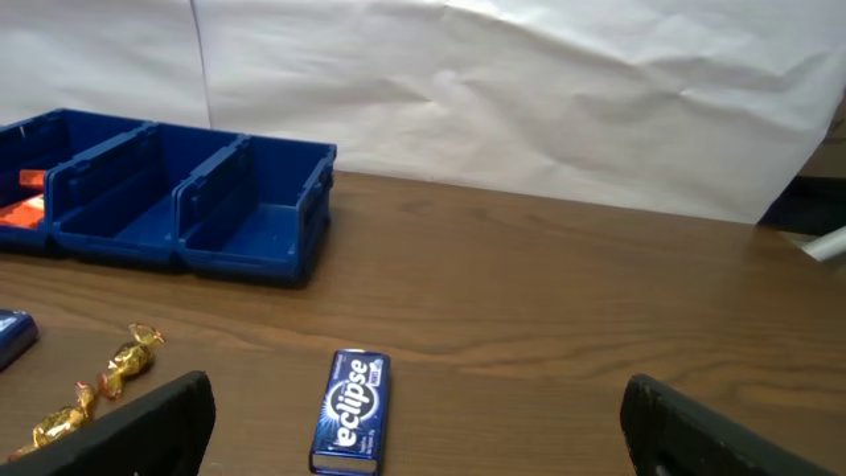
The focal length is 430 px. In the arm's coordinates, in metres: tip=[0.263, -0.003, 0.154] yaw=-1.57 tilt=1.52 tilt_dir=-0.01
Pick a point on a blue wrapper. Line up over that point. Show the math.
Blue wrapper: at (345, 455)
Where the gripper would land: below the image
Gap right in the image ~ -0.025 m
Gap up in the image ~ 0.067 m
Image right, in the arm's axes = (cos(yaw), sin(yaw)) = (cos(-1.57), sin(-1.57)) = (0.001, -1.000)
Image up, in the arm's axes = (-sin(yaw), cos(yaw)) = (1.000, 0.001)
Move = gap right * image right + gap up * image up = -0.025 * (0.001, -1.000) + 0.067 * (1.000, 0.001) = (0.067, 0.025) m
Goal = tip + move = (0.263, -0.003) + (0.067, 0.025) = (0.330, 0.022) m
Distance to move = sqrt(0.067**2 + 0.025**2) = 0.072 m
Already lined up (within 0.02 m)? 0.072 >= 0.02, so no
